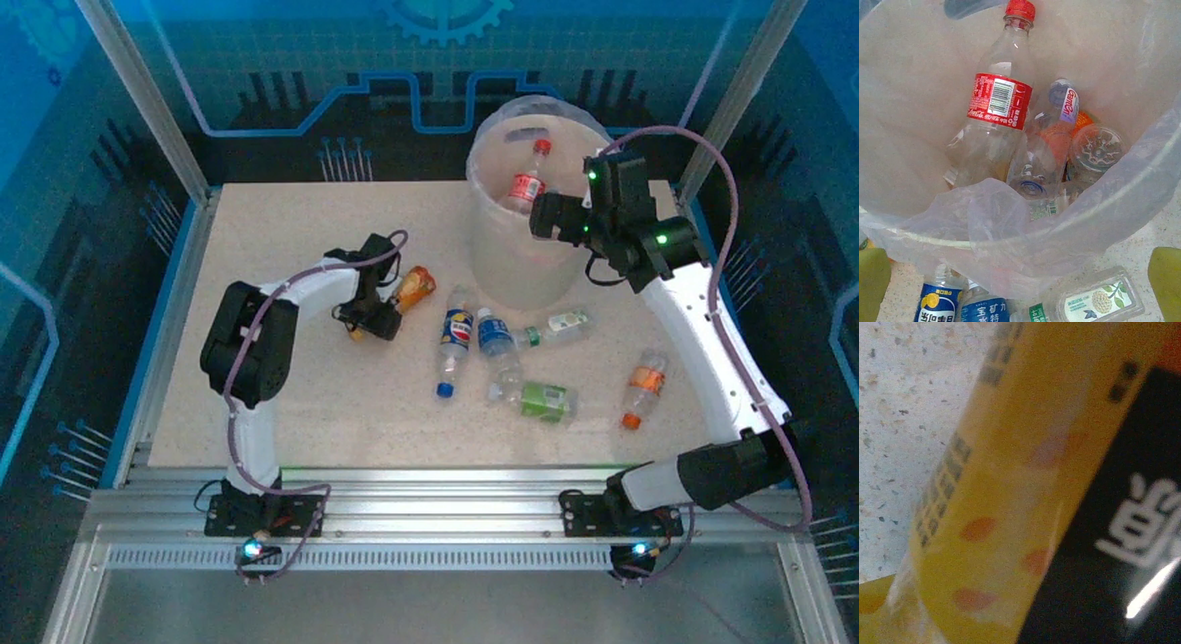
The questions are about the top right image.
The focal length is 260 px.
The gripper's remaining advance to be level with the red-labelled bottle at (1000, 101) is 186 millimeters.
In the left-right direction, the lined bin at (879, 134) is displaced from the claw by 122 millimeters to the left.
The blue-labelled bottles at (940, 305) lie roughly 311 millimeters from the fingertips.
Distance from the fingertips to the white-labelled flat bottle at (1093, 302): 270 millimeters.
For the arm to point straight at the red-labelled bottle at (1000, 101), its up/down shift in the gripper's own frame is 14 millimeters up.
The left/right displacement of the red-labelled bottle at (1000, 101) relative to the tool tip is 15 millimeters to the left.
